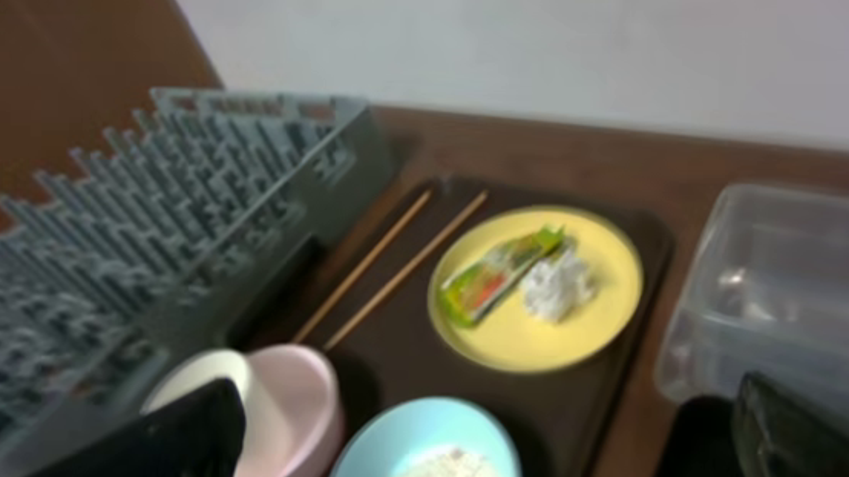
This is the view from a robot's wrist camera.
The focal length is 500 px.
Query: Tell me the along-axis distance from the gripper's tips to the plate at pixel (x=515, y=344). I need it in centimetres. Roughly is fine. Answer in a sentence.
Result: The plate at pixel (x=515, y=344) lies ahead of the gripper tips, along the gripper axis, by 27 cm.
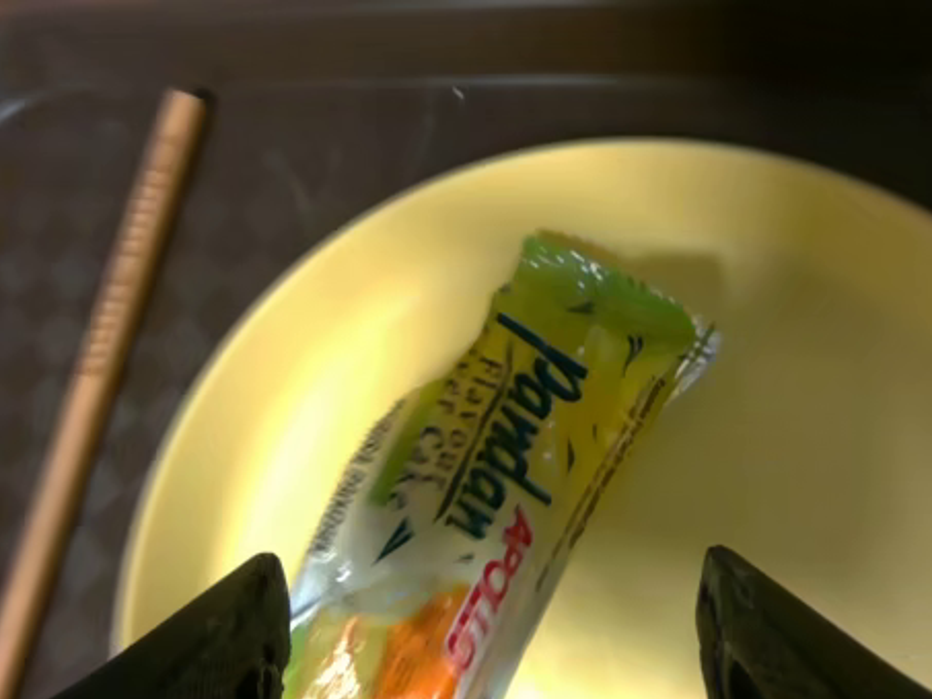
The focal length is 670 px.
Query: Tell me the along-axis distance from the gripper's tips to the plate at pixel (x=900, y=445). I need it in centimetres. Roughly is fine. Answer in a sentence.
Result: The plate at pixel (x=900, y=445) lies ahead of the gripper tips, along the gripper axis, by 3 cm.
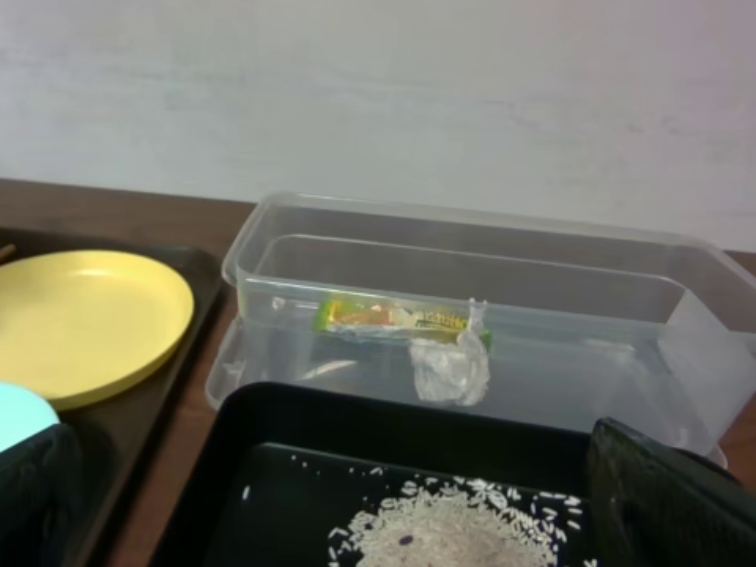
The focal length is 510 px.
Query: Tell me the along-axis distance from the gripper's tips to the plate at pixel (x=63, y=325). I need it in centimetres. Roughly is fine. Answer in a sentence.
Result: The plate at pixel (x=63, y=325) lies ahead of the gripper tips, along the gripper axis, by 26 cm.
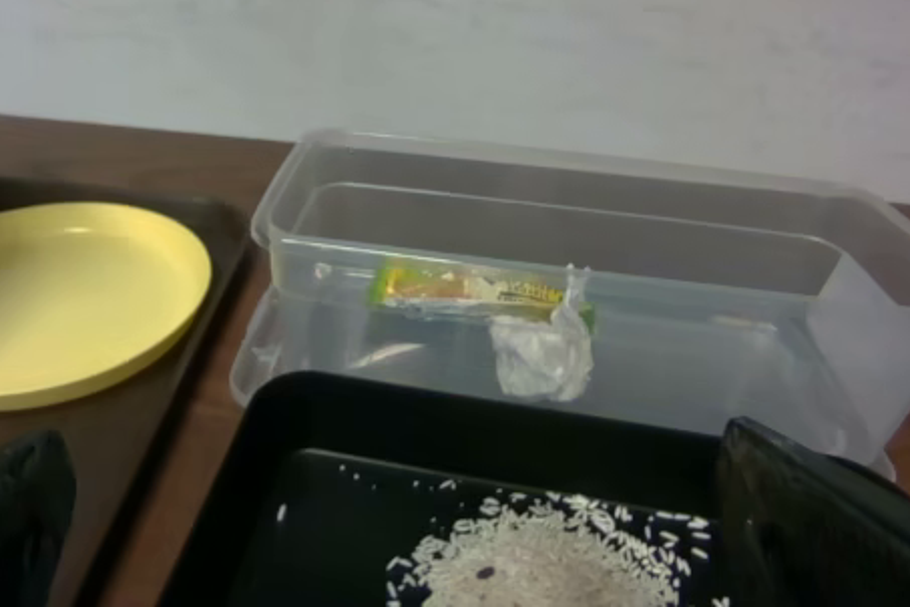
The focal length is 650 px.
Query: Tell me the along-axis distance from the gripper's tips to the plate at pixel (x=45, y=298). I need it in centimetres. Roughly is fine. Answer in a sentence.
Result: The plate at pixel (x=45, y=298) lies ahead of the gripper tips, along the gripper axis, by 26 cm.
